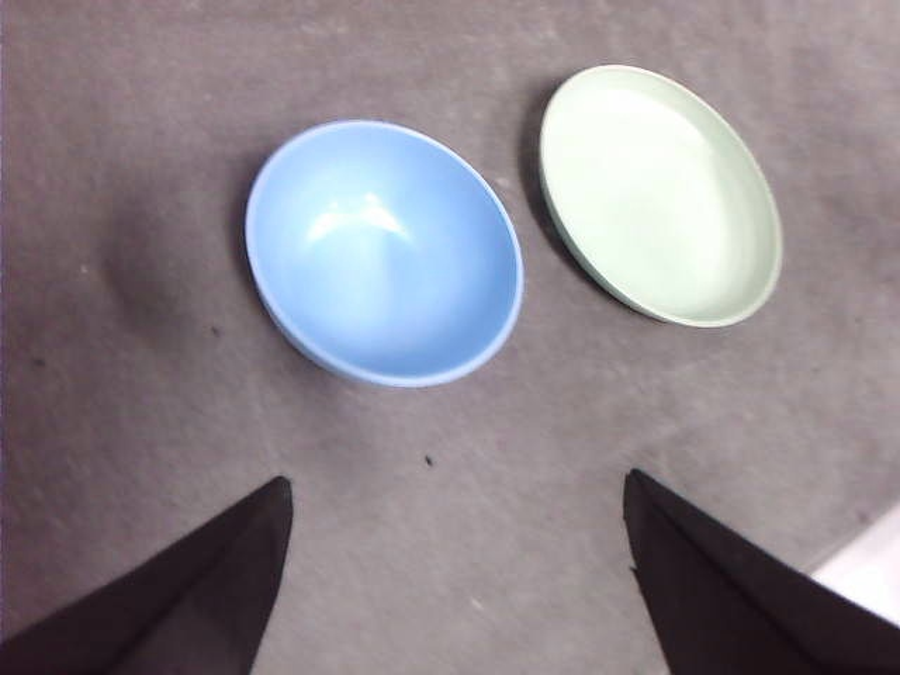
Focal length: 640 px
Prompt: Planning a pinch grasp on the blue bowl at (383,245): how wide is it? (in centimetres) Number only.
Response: 14

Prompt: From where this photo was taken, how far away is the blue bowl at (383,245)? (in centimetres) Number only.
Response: 35

